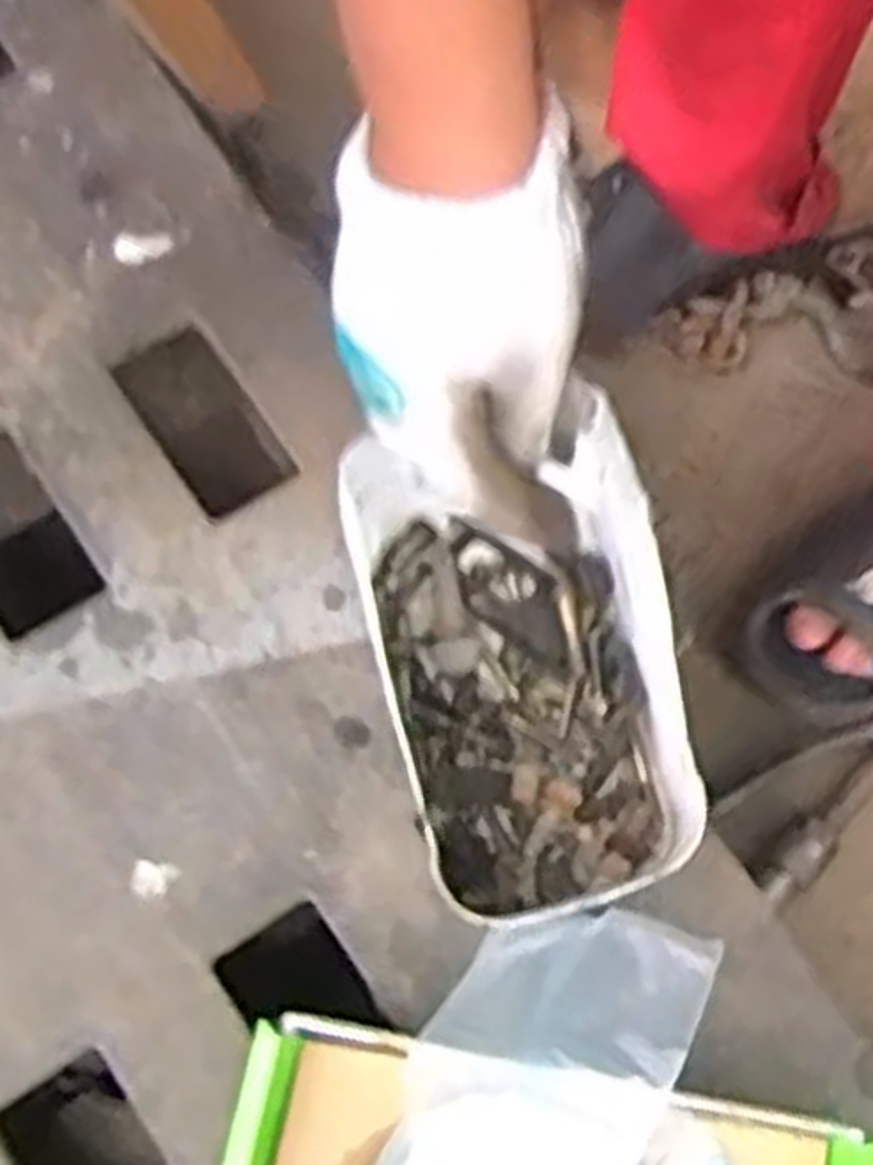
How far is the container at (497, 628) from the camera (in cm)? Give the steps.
Opposite edges: (369, 436), (498, 928)
Real size ≈ 22.6 cm
Apparent size = sqrt((498 - 369)^2 + (928 - 436)^2) = 509 px
Focal length ≈ 1360 px
Depth = focal length * real size / apparent size = 1360 * 22.6 / 509 = 60.4 cm
